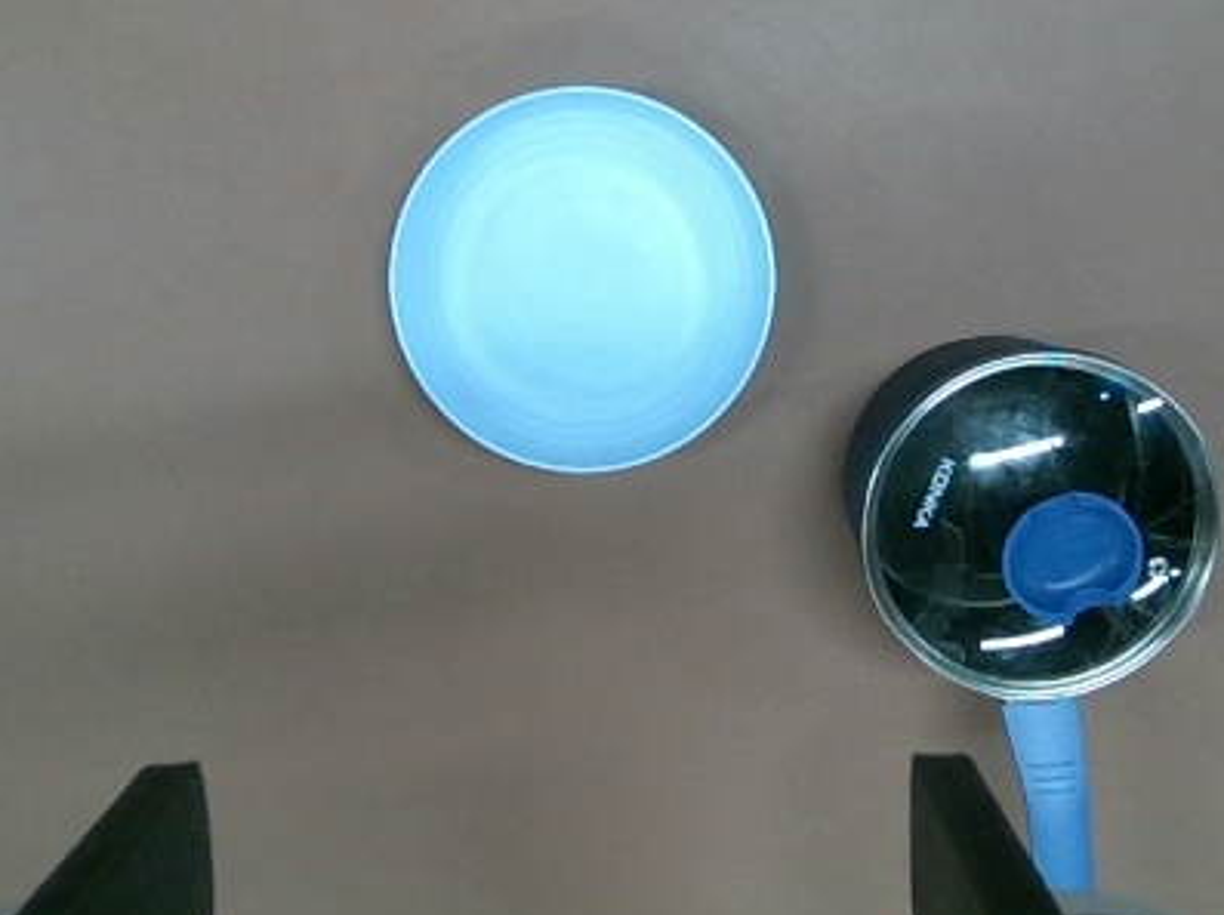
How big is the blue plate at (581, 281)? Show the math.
Actual span ≈ 20.1 cm
Opposite edges: (581, 87), (581, 472)
Span in the image = 472 - 87 = 385 px
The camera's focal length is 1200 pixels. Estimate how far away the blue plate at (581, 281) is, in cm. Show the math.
Depth = focal length · actual span / span in the image = 1200 · 20.1 / 385 = 62.6 cm
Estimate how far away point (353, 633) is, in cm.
66.7
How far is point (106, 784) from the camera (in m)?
0.681
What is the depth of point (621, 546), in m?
0.662
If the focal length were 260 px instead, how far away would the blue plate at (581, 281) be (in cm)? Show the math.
Depth = focal length · actual span / span in the image = 260 · 20.1 / 385 = 13.6 cm
